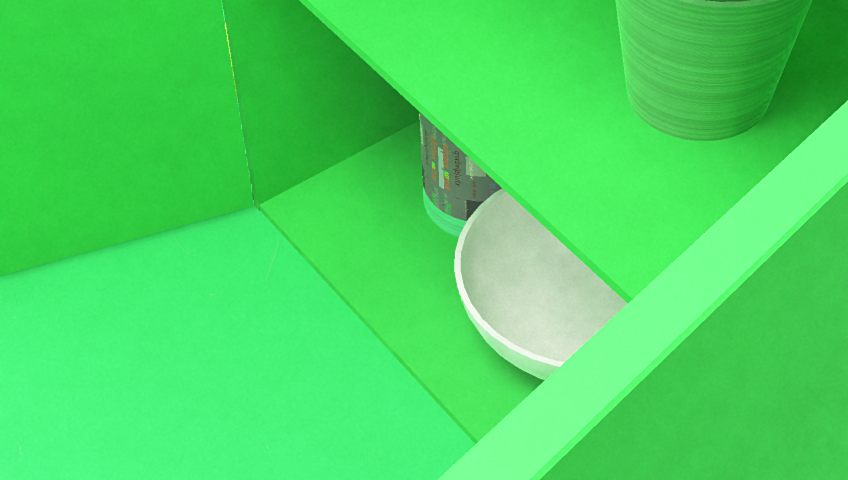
Estimate, in the real 3D scene, the distance from point (123, 20) to point (665, 318).
About 50.8 cm
What's the distance to point (439, 37) from the camera position?
About 67.6 cm
Judging from the image, how far is point (633, 341) from point (305, 198)?
About 59.1 cm
Between point (305, 198) and point (123, 20), which is further from where the shot was taken?
Point (305, 198)
